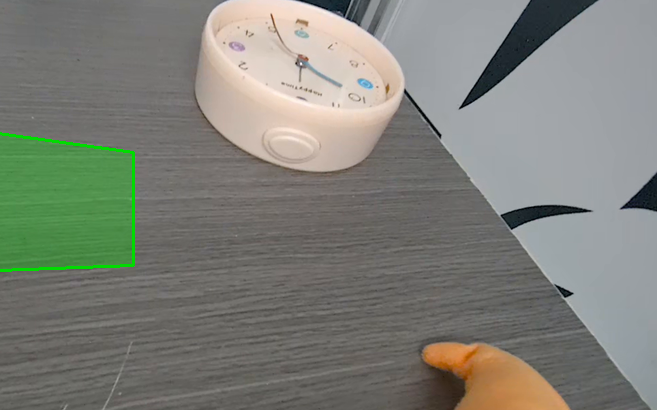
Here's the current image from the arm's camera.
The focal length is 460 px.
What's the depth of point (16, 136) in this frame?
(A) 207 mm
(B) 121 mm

(A)

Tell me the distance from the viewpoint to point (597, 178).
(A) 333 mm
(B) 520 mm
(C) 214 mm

(A)

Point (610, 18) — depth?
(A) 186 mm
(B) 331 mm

(B)

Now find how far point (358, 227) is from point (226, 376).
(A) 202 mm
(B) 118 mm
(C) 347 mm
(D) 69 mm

(B)

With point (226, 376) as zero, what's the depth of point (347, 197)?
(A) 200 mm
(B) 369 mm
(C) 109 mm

(C)

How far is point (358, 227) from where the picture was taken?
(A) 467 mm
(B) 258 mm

(B)

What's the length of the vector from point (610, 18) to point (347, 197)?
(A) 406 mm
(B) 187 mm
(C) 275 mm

(B)

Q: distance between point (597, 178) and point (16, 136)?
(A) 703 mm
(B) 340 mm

(B)

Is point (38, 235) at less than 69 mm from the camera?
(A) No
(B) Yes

(A)

